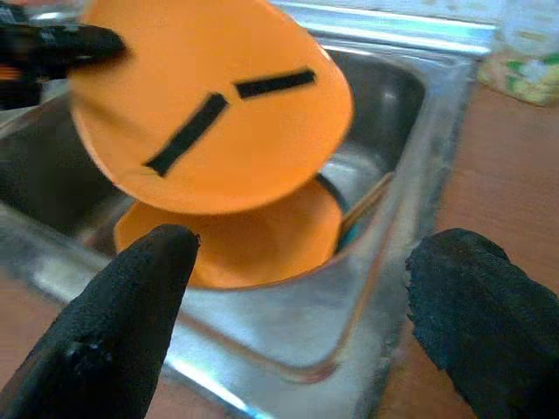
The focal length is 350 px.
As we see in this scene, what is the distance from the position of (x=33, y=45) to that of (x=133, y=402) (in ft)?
0.845

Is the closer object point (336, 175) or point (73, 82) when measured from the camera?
point (73, 82)

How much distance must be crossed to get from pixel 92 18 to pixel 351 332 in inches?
11.83

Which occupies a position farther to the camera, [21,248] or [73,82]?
[73,82]

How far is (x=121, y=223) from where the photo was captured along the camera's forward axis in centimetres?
31.7

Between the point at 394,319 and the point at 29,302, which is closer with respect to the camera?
the point at 394,319

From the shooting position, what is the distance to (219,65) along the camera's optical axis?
30.5 cm

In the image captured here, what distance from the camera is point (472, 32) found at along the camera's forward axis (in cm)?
40.5

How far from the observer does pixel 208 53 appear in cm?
30.6

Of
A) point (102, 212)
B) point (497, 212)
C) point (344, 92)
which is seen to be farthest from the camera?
point (102, 212)

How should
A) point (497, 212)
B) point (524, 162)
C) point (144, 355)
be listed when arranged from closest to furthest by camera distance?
point (144, 355)
point (497, 212)
point (524, 162)

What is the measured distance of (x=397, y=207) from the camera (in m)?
0.216

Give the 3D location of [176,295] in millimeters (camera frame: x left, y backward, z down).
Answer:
(25, -87, 22)

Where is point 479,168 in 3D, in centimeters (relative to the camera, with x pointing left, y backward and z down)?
(-14.5, -25.0, -2.7)

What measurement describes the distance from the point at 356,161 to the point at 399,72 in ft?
0.390

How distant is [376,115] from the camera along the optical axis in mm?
420

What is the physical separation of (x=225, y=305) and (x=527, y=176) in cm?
22.1

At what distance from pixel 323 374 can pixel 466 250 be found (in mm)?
83

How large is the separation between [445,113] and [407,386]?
246 mm

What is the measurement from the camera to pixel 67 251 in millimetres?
208

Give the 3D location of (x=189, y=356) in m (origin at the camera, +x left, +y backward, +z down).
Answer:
(0.038, -0.148, 0.063)

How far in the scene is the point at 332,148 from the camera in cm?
27.8

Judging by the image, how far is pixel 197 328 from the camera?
15.7 centimetres
